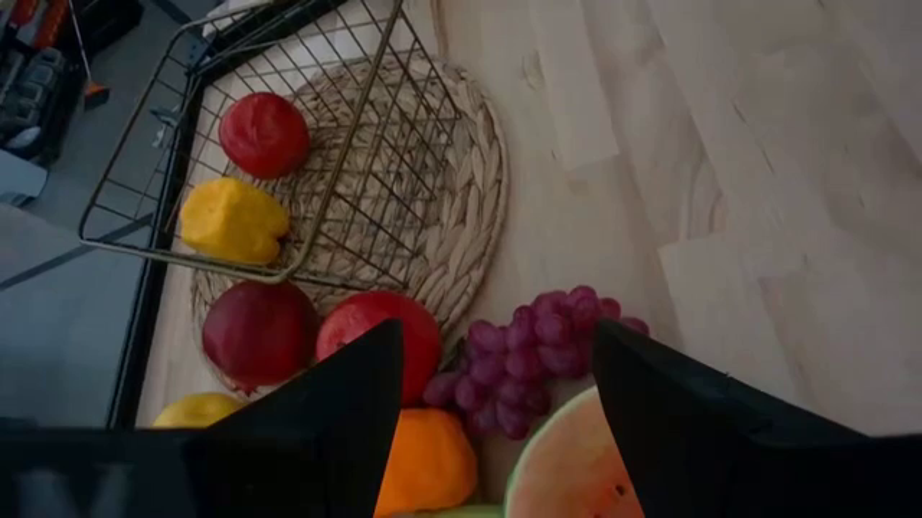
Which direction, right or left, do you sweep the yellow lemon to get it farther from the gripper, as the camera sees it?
left

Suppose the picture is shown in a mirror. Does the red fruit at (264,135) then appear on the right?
yes

